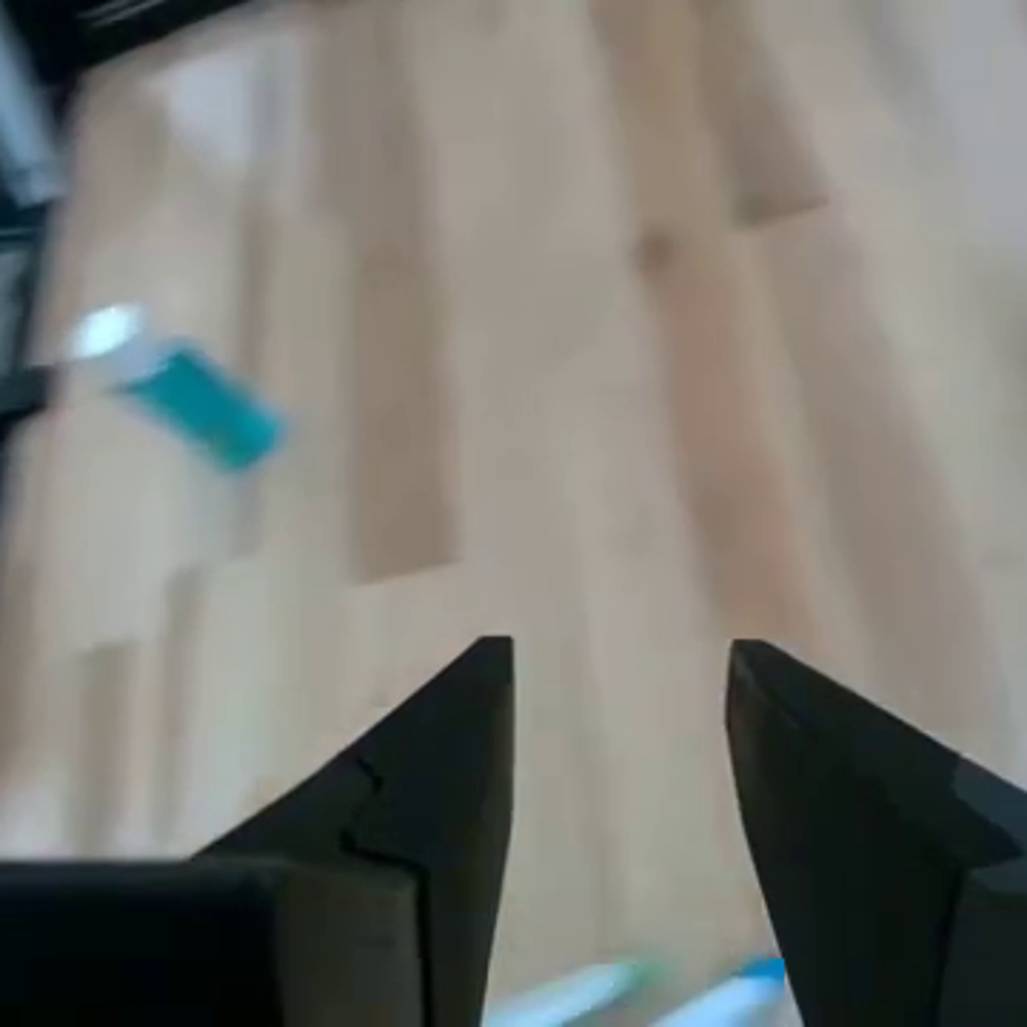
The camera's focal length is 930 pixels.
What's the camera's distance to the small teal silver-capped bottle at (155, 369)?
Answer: 0.349 m.
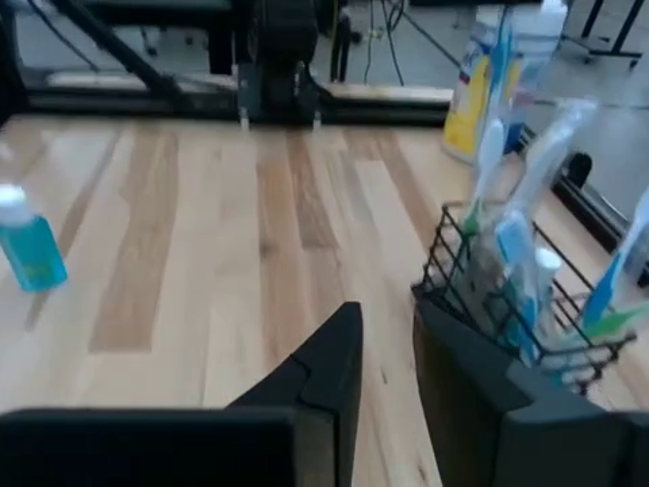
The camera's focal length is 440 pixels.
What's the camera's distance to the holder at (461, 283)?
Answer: 0.341 m.
